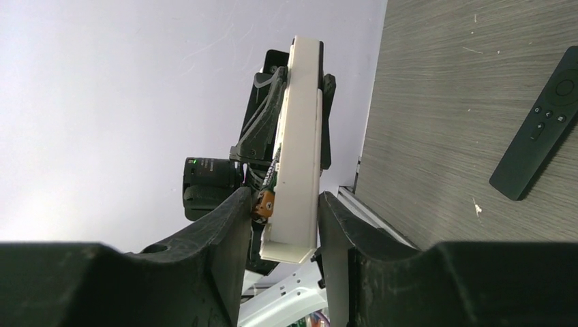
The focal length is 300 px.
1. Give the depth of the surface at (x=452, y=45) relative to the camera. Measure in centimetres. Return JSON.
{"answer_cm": 41.2}
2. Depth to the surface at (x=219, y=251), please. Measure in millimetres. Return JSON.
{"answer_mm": 77}
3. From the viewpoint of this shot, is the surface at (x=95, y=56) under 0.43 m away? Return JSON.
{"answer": false}
